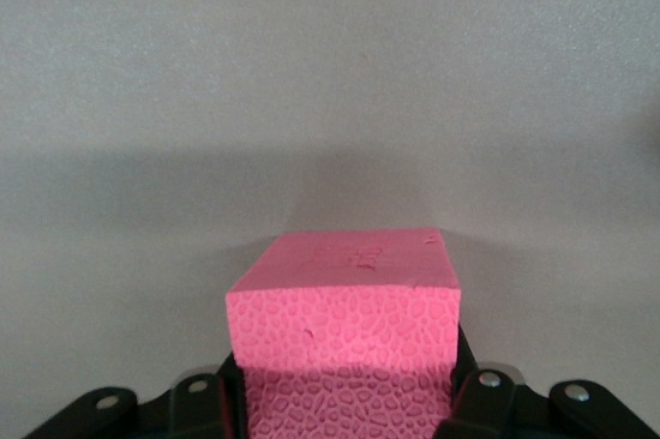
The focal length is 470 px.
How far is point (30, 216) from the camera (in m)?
0.181
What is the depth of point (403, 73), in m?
0.170
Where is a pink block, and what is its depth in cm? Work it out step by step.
Location: (345, 316)
Edges: (232, 340), (456, 340)
Apparent size = 456 - 232 = 224 px
Actual size ≈ 5.8 cm
Depth = focal length * actual size / apparent size = 470 * 5.8 / 224 = 12.2 cm
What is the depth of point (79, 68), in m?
0.173
